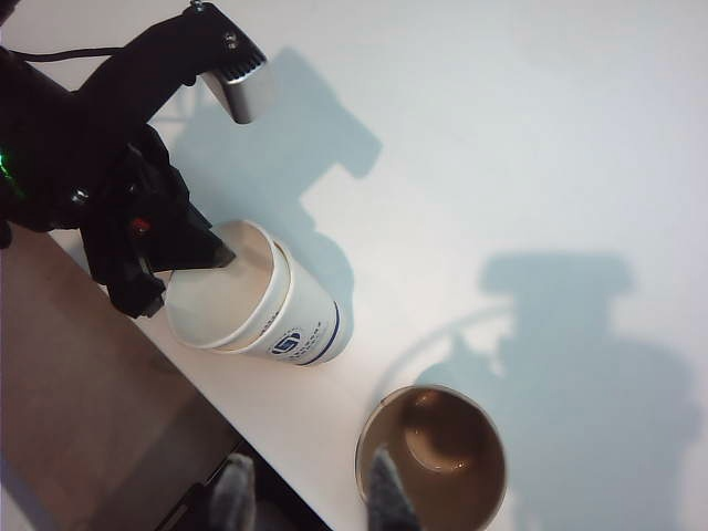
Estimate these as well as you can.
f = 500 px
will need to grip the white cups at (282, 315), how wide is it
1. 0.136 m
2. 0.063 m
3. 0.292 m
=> 2
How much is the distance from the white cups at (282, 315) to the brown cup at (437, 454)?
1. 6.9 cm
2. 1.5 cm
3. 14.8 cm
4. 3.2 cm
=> 3
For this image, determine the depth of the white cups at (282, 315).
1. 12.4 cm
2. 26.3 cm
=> 2
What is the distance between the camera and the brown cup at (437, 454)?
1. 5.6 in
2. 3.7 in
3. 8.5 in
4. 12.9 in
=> 4
